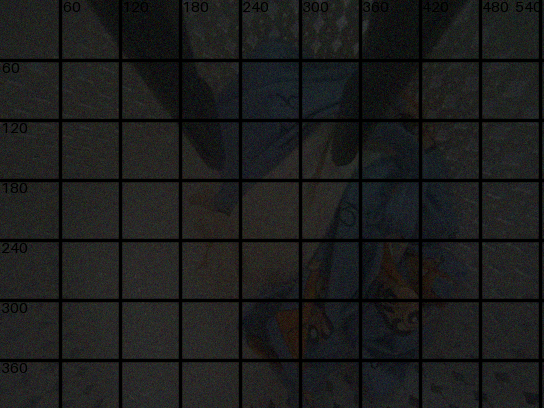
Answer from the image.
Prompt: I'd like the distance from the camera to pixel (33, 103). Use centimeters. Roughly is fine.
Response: 15 cm

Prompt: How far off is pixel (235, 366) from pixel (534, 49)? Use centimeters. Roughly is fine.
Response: 22 cm

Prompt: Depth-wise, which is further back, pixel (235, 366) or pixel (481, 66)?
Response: Pixel (235, 366)

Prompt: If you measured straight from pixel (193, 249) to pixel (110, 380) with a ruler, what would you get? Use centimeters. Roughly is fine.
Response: 10 cm

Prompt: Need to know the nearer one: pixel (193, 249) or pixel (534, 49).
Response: Pixel (534, 49)

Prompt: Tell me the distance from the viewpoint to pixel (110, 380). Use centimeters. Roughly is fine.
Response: 17 cm

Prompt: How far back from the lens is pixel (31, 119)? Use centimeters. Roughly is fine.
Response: 16 cm

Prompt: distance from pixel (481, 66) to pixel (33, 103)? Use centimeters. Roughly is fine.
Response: 23 cm

